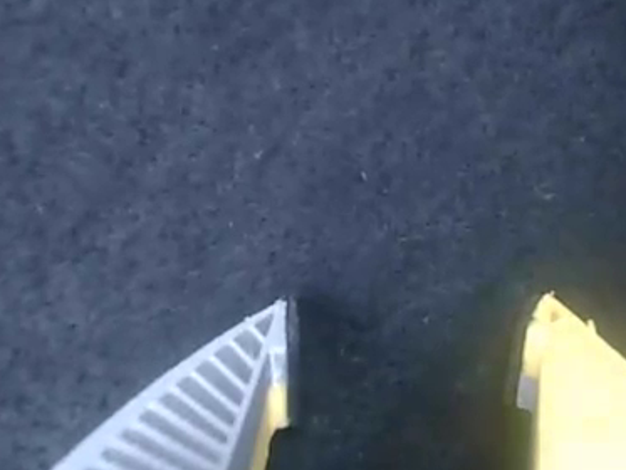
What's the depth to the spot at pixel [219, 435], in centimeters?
10 centimeters
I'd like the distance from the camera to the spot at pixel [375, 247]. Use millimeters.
123 millimeters
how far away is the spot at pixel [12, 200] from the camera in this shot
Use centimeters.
12 centimeters
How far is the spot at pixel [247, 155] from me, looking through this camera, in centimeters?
12 centimeters
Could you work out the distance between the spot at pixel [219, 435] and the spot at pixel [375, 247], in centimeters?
4 centimeters
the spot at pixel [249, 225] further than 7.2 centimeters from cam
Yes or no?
Yes
